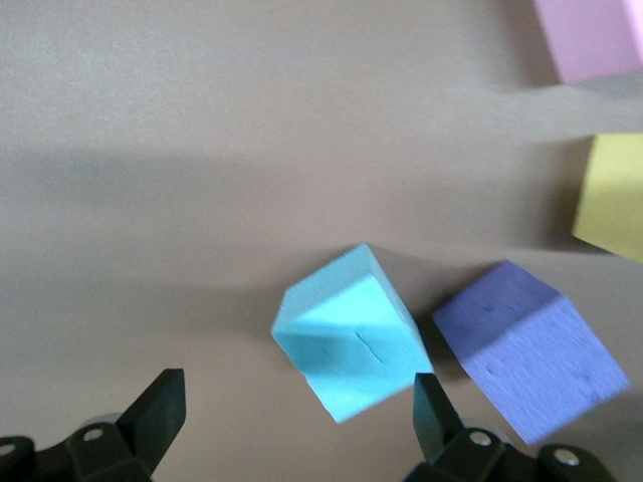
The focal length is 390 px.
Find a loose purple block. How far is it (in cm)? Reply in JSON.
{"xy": [532, 366], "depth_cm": 18.7}
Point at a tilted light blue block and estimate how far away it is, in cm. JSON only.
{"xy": [353, 346], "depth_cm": 18.4}
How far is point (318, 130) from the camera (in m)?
0.220
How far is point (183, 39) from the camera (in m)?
0.210
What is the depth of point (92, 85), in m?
0.218
